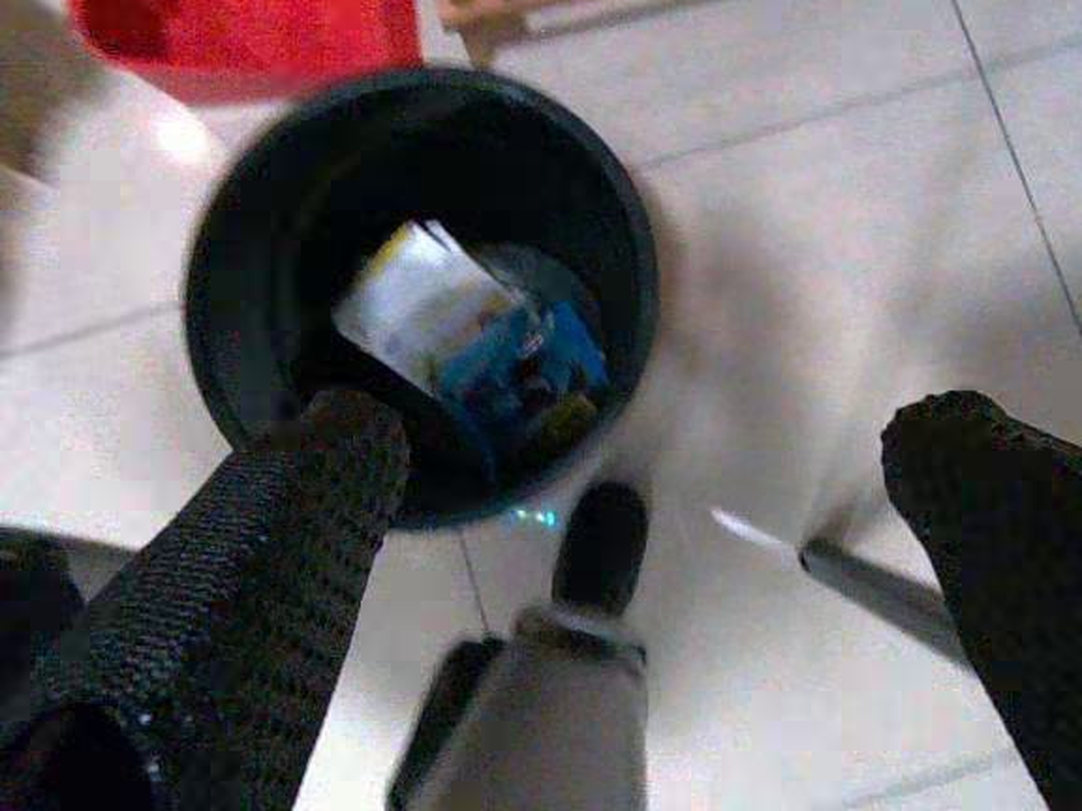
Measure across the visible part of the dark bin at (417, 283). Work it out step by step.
Physical size ~ 25.8 cm
Edges: (220, 189), (633, 387)
Apparent size = sqrt((633 - 220)**2 + (387 - 189)**2) = 458 px
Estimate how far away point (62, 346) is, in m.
0.664
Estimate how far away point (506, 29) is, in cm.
66.3
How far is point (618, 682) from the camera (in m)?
0.290
